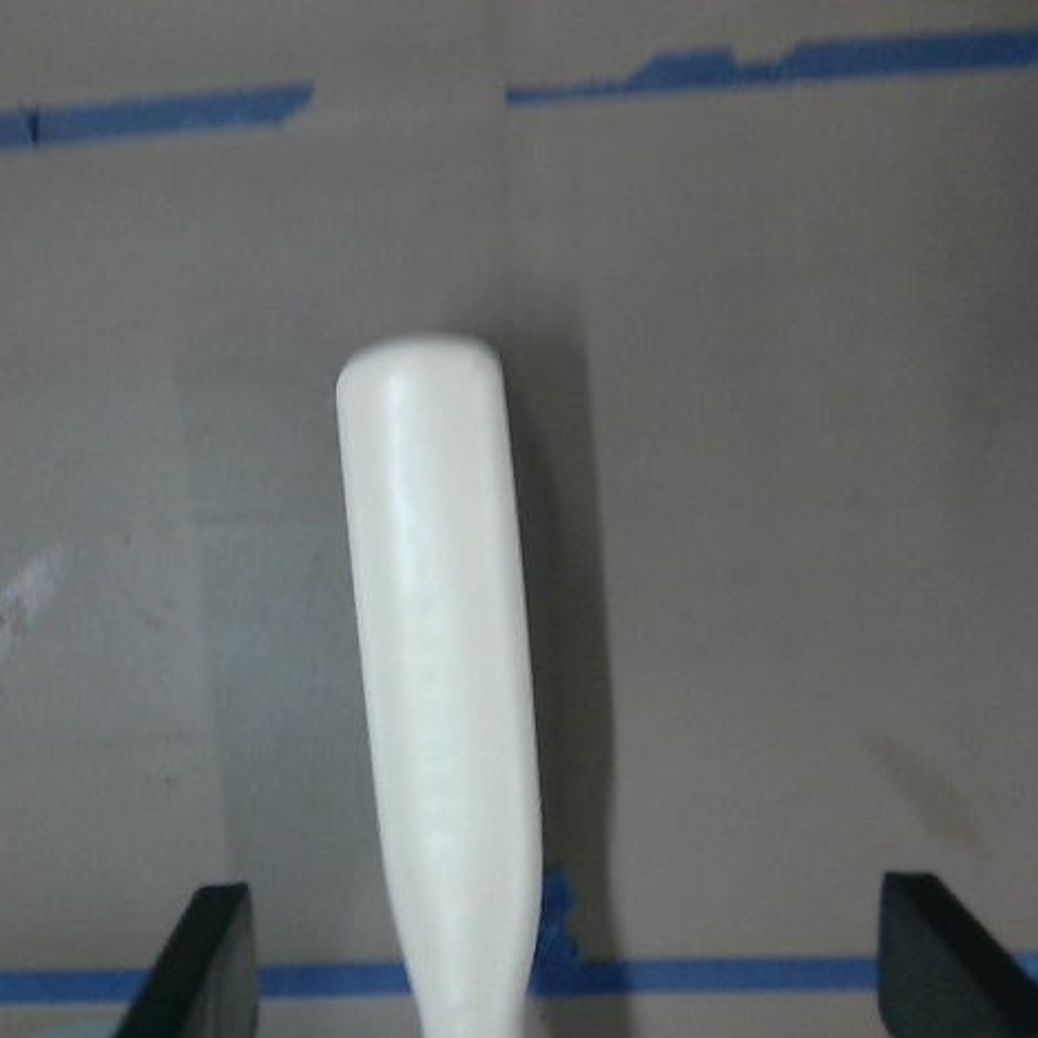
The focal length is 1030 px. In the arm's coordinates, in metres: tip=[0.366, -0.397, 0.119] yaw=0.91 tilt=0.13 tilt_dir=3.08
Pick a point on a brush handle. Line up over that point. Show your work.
Brush handle: at (426, 459)
Going straight down, the gripper lands at: (560, 733)
Gap right in the image ≈ -0.028 m
Gap up in the image ≈ 0.074 m
Image right, in the arm's axes = (cos(yaw), sin(yaw)) = (cos(0.91), sin(0.91)) = (0.614, 0.790)
Image up, in the arm's axes = (-sin(yaw), cos(yaw)) = (-0.790, 0.614)
Move = gap right * image right + gap up * image up = -0.028 * (0.614, 0.790) + 0.074 * (-0.790, 0.614) = (-0.076, 0.023) m
New position = tip + move = (0.366, -0.397) + (-0.076, 0.023) = (0.290, -0.374) m
Length of the move = sqrt((-0.076)^2 + 0.023^2) = 0.079 m
Lined up to begin with (within 0.02 m)? 0.079 >= 0.02, so no
